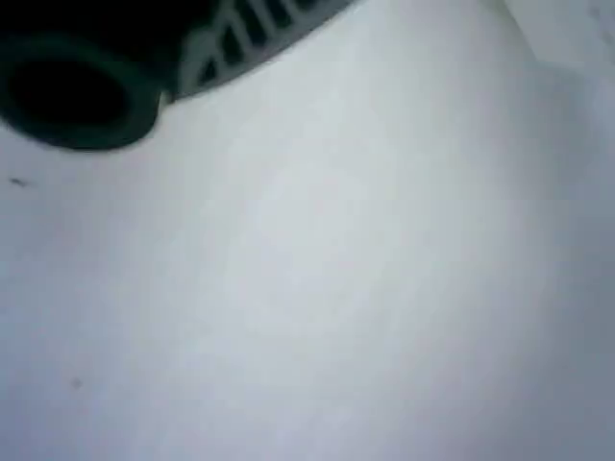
The estimated depth of point (609, 426) from the camera is twenty-four centimetres.
